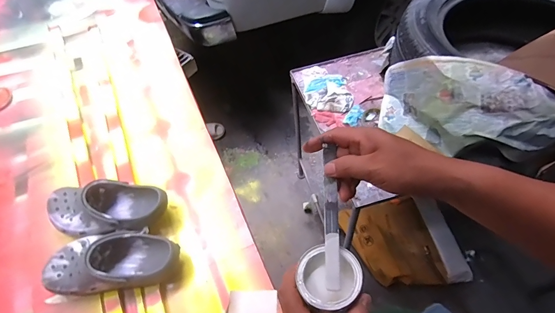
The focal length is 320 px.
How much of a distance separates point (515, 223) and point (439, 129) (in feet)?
1.993

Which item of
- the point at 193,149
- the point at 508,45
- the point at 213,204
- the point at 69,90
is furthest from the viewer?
the point at 508,45

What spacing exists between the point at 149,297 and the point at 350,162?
0.573m

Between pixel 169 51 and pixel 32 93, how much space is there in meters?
0.458

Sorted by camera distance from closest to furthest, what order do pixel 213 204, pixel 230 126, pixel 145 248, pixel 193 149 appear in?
pixel 145 248 → pixel 213 204 → pixel 193 149 → pixel 230 126

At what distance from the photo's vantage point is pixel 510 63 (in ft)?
2.895

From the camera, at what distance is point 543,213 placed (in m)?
0.305

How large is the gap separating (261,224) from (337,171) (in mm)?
1303

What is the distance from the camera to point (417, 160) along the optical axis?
329 mm

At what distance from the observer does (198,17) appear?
1.328m

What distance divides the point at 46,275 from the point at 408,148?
29.03 inches

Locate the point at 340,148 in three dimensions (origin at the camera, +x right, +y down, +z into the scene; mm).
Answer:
(75, -9, 376)

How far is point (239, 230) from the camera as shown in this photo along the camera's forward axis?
757 mm

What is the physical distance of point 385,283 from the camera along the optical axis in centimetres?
128.6

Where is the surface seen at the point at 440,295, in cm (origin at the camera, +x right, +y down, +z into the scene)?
(66.8, 56.9, 129.3)

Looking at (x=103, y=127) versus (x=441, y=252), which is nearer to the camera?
(x=103, y=127)

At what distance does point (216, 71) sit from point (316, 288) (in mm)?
1793

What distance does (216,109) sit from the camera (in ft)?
6.614

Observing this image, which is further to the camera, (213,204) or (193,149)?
(193,149)

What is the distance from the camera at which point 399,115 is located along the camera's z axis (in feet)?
3.213

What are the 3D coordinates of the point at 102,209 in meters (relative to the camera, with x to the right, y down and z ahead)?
(-0.434, 0.131, 0.785)

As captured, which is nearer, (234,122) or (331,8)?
(331,8)

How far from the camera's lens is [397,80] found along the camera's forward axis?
3.188 feet
